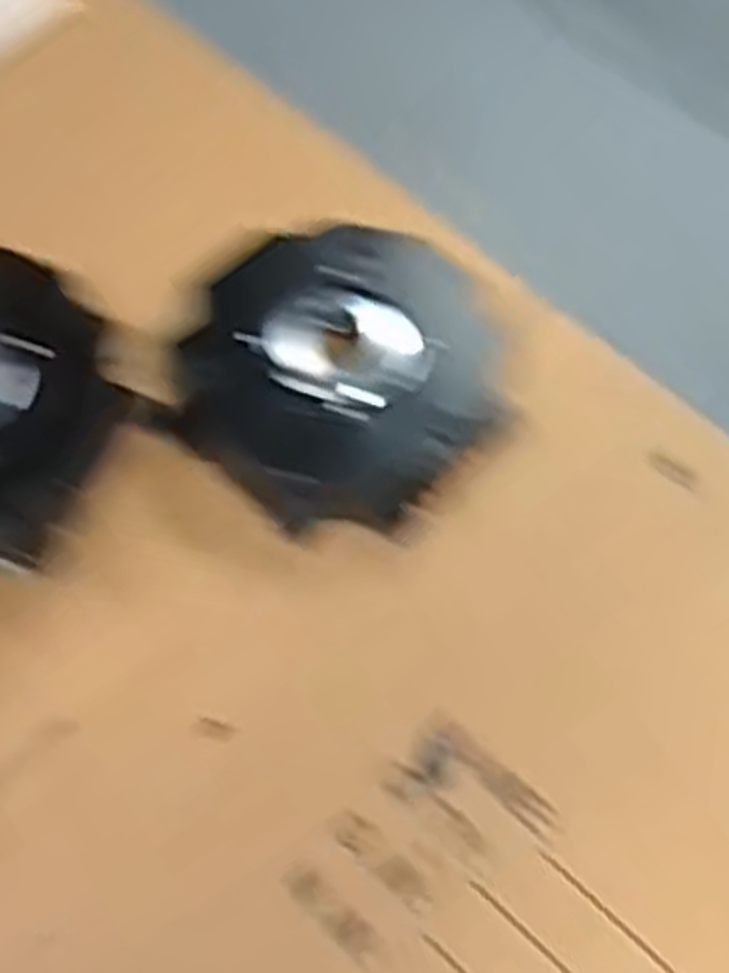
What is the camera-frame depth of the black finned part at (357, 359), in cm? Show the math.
Edge pixels: (167, 414), (507, 414)
Physical size parallel to the image plane ≈ 18.6 cm
Size in the image = 507 − 167 = 340 px
Focal length ≈ 1230 px
Depth = focal length × physical size ÷ size in the image = 1230 × 18.6 ÷ 340 = 67.3 cm
